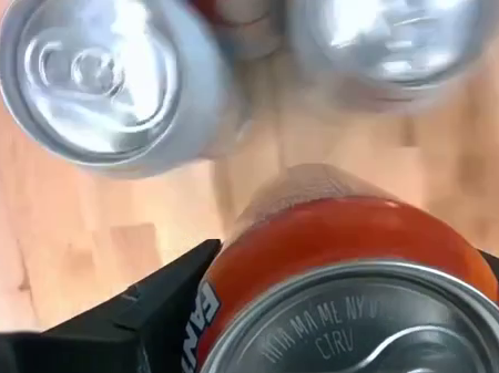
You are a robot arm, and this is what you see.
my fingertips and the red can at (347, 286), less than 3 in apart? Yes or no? yes
